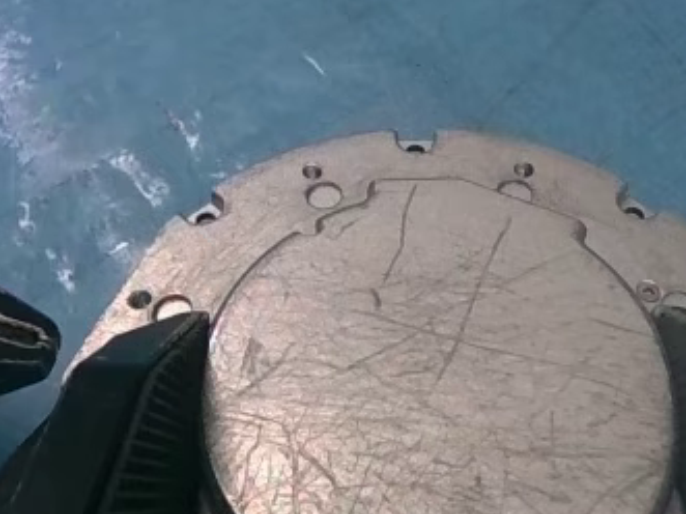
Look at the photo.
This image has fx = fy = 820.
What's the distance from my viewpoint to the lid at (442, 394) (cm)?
9 centimetres

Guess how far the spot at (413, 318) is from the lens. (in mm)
100 millimetres

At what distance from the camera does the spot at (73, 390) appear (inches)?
3 inches

